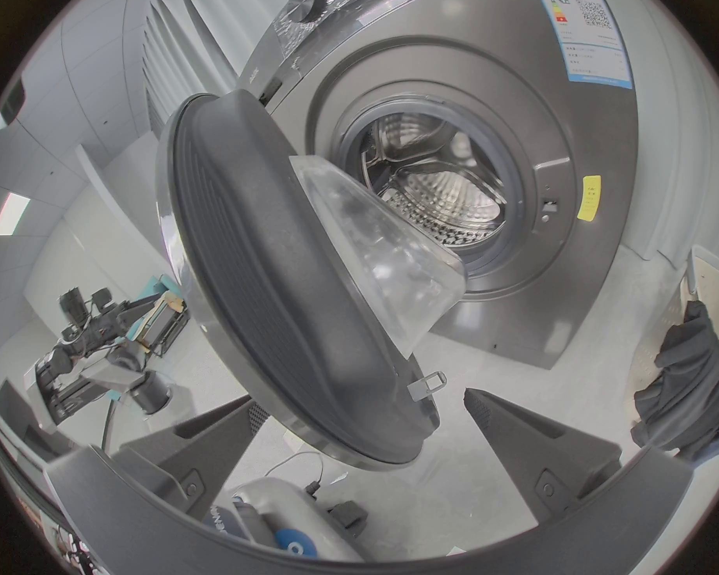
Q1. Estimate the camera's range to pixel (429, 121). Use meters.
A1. 0.405 m from the camera.

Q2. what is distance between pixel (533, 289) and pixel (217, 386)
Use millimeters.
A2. My estimate is 1393 mm.

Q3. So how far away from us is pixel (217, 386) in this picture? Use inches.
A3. Approximately 37.2 in.

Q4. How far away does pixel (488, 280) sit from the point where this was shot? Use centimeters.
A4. Looks like 30.6 cm.

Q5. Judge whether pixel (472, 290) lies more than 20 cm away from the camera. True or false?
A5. True

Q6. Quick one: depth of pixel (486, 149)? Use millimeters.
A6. 171 mm.

